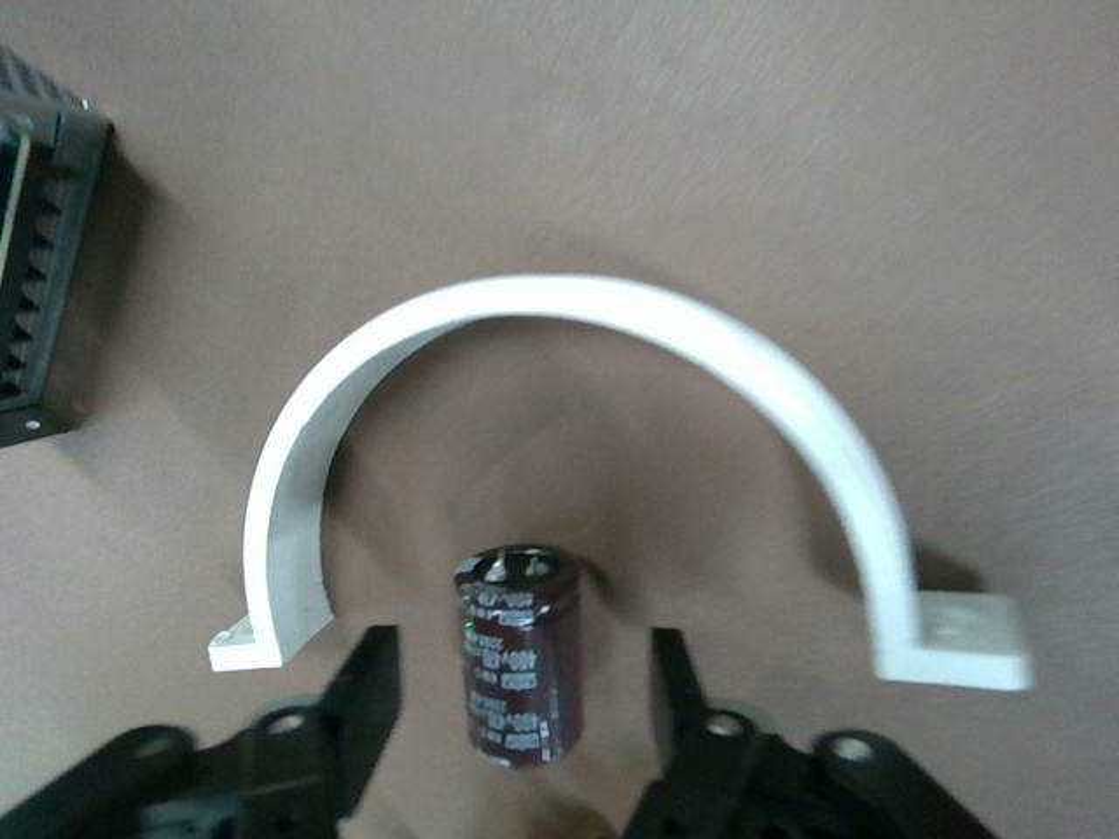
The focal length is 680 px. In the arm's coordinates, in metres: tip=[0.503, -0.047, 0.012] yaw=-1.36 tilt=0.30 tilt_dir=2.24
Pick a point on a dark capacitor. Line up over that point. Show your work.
Dark capacitor: pixel (516, 693)
Where the gripper would land: (522, 682)
Gap right in the image ≈ 0.003 m
Gap up in the image ≈ 0.005 m
Image right, in the arm's axes = (cos(yaw), sin(yaw)) = (cos(-1.36), sin(-1.36)) = (0.209, -0.978)
Image up, in the arm's axes = (-sin(yaw), cos(yaw)) = (0.978, 0.209)
Move = gap right × image right + gap up × image up = 0.003 × (0.209, -0.978) + 0.005 × (0.978, 0.209) = (0.006, -0.002) m
Goal = tip + move = (0.503, -0.047) + (0.006, -0.002) = (0.509, -0.049) m
Length of the move = √(0.006² + (-0.002)²) = 0.006 m
Lined up already (within 0.02 m)? 0.006 < 0.02, so yes
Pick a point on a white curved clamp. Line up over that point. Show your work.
White curved clamp: pixel (577, 312)
Where the gripper would land: (522, 682)
Gap right in the image ≈ 0.017 m
Gap up in the image ≈ 0.088 m
Image right, in the arm's axes = (cos(yaw), sin(yaw)) = (cos(-1.36), sin(-1.36)) = (0.209, -0.978)
Image up, in the arm's axes = (-sin(yaw), cos(yaw)) = (0.978, 0.209)
Move = gap right × image right + gap up × image up = 0.017 × (0.209, -0.978) + 0.088 × (0.978, 0.209) = (0.090, 0.002) m
Goal = tip + move = (0.503, -0.047) + (0.090, 0.002) = (0.593, -0.045) m
Length of the move = √(0.090² + 0.002²) = 0.090 m
Lined up already (within 0.02 m)? 0.090 ≥ 0.02, so no
